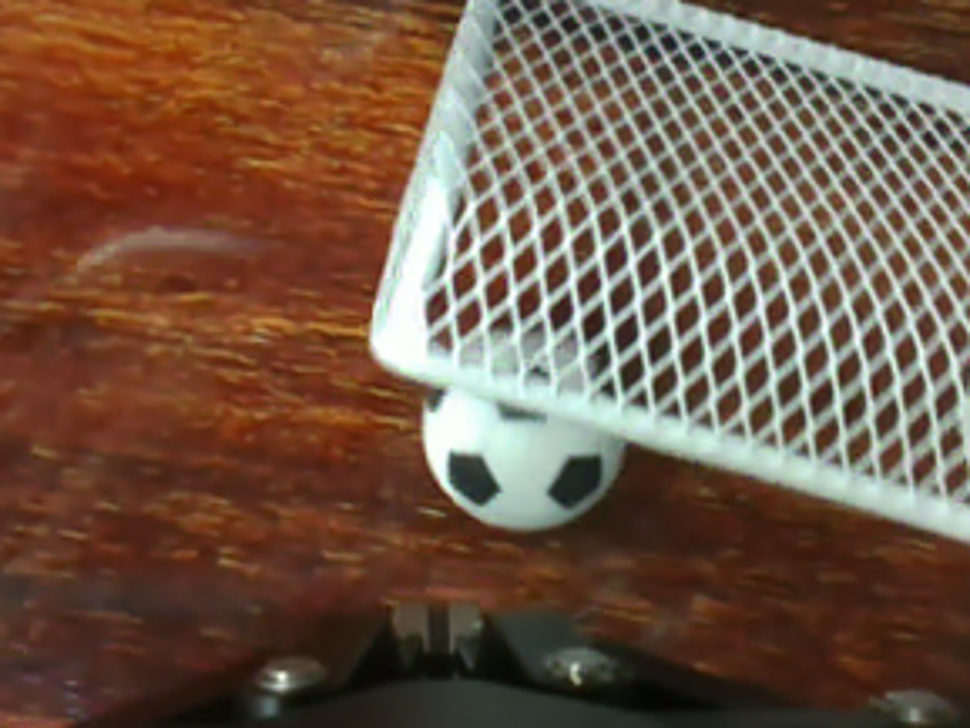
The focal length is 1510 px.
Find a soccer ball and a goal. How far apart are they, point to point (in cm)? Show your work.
Soccer ball: pixel (525, 457), depth ≈ 25.0 cm
Goal: pixel (773, 260), depth ≈ 27.4 cm
Difference in the image plane ≈ 5.6 cm
Depth difference = 27.4 - 25.0 = 2.4 cm
Straight-line distance = sqrt(difference in the image plane^2 + depth difference^2) = sqrt(5.6^2 + 2.4^2) = 6.1 cm
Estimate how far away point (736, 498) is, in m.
0.29
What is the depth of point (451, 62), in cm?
24.7
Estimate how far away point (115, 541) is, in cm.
28.9
